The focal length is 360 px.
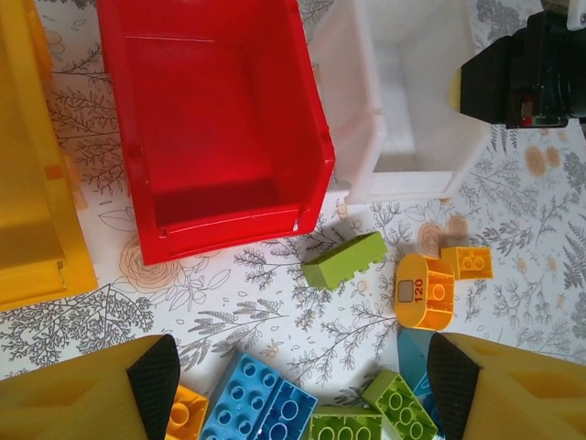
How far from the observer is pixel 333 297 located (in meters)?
0.30

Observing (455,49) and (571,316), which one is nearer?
(455,49)

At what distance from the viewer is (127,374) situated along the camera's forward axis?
69 millimetres

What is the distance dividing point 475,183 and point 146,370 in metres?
0.40

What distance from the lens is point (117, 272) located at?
0.23 metres

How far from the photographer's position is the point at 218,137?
0.904 feet

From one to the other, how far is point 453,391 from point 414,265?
9.32 inches

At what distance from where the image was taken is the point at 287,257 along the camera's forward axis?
0.29 metres

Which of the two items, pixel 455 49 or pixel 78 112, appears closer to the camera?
pixel 78 112

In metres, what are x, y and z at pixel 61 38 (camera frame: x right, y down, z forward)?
(-0.161, -0.125, 0.243)

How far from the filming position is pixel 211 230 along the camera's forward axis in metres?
0.23

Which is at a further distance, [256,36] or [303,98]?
[256,36]

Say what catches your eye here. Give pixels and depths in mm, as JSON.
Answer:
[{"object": "green brick", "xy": [345, 261], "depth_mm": 273}, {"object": "white bin", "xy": [403, 110], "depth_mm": 365}, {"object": "red bin", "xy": [221, 120], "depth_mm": 278}, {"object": "yellow bin", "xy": [32, 203], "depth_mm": 218}, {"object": "blue brick", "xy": [257, 403], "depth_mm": 239}]

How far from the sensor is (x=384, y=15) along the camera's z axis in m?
0.31

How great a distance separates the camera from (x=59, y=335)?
216mm

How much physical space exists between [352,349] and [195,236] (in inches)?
6.52

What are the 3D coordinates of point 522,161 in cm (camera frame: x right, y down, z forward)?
(28.1, -7.3, 43.9)

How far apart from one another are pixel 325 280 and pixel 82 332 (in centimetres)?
16.3
